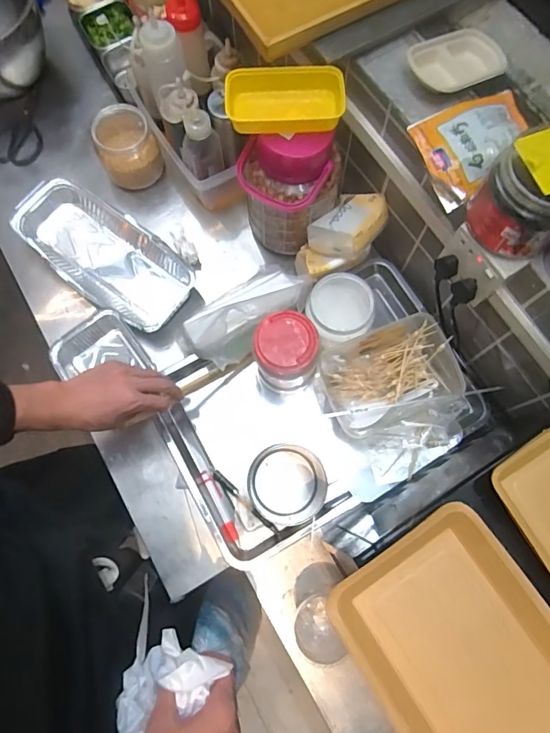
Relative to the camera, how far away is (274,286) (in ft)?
2.308

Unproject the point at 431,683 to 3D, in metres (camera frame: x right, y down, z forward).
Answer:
(0.148, 0.300, 0.418)

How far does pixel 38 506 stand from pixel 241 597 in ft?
3.176

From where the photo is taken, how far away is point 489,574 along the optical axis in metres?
0.433

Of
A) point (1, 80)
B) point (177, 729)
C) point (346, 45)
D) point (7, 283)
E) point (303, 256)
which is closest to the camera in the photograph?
point (177, 729)

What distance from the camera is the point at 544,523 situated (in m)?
0.452

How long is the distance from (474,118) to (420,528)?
50.6 cm

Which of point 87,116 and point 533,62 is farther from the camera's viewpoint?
point 87,116

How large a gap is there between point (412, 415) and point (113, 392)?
42.3 cm

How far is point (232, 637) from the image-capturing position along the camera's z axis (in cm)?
100.5

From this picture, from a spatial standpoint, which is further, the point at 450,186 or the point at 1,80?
the point at 1,80

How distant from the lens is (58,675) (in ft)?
1.157

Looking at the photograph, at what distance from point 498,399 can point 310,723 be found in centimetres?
114.1

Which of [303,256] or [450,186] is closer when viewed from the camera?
[450,186]

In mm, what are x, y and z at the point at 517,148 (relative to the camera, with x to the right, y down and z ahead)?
(252, -226, 458)

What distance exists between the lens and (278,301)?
0.705 metres

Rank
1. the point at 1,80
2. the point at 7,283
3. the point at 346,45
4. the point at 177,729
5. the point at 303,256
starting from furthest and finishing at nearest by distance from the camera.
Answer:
1. the point at 7,283
2. the point at 1,80
3. the point at 303,256
4. the point at 346,45
5. the point at 177,729

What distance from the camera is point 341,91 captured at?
0.598m

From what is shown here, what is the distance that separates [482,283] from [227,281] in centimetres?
43.2

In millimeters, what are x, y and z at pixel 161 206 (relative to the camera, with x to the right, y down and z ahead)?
(-216, -304, 838)

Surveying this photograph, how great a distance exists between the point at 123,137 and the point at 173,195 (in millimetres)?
140

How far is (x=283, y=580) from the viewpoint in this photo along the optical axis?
0.694m

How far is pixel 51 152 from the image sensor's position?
0.841 meters
